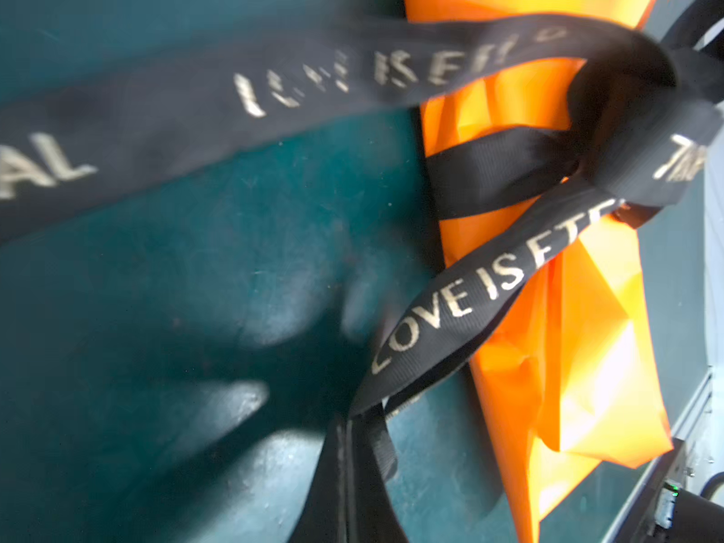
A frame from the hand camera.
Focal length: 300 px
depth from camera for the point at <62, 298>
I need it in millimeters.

66 mm.

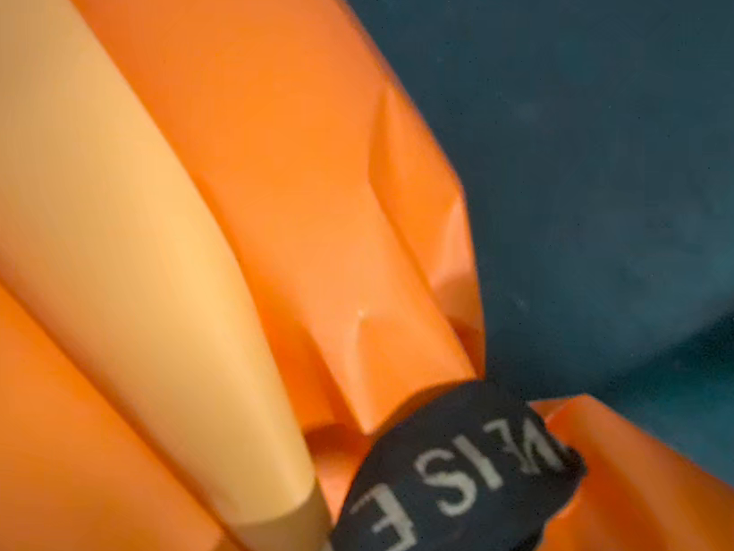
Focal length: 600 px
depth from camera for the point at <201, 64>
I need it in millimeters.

88 mm.

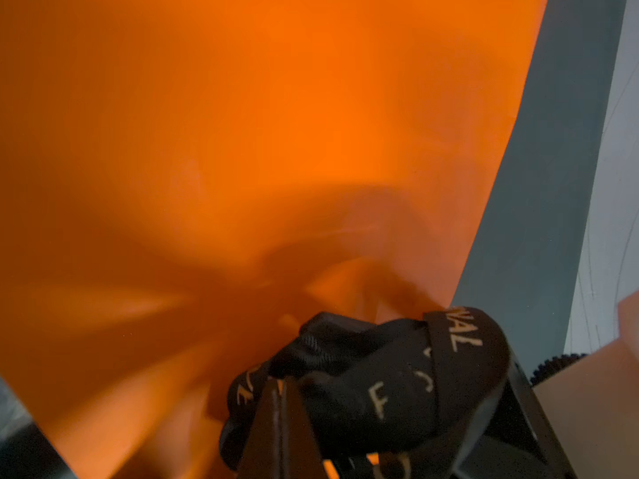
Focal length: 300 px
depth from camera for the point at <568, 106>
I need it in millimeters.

384 mm.

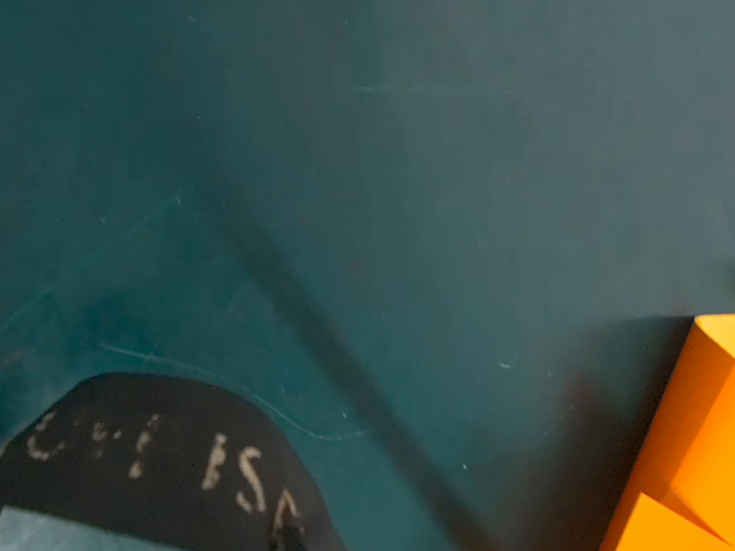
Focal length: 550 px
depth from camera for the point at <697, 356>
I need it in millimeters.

291 mm.

